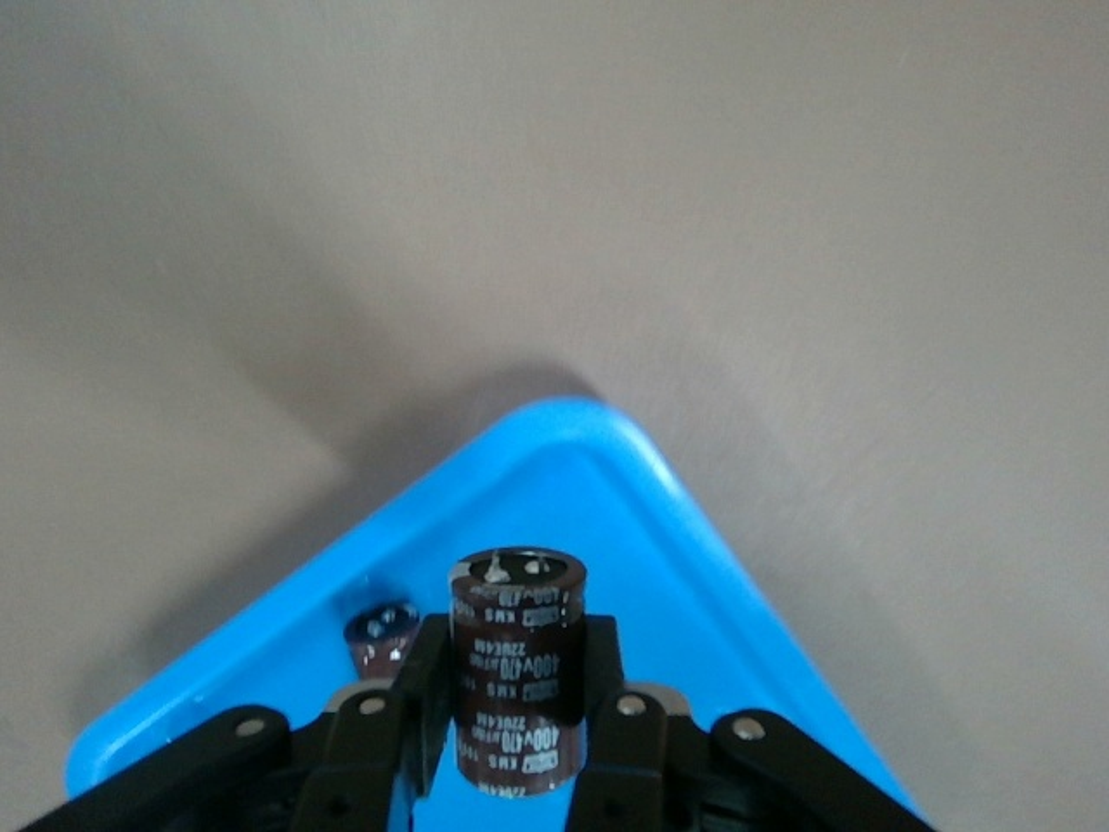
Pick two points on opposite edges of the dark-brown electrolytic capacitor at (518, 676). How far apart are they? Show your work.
Real size ≈ 5.2 cm
Endpoints: (518, 548), (518, 796)
Size in pixels = 796 − 548 = 248 px
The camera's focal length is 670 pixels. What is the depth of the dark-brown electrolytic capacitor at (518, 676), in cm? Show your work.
Depth = focal length × real size / size in pixels = 670 × 5.2 / 248 = 14.0 cm
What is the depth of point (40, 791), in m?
0.28
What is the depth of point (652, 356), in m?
0.26
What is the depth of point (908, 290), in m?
0.26
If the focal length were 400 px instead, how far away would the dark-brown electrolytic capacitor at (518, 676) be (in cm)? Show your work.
Depth = focal length × real size / size in pixels = 400 × 5.2 / 248 = 8.4 cm
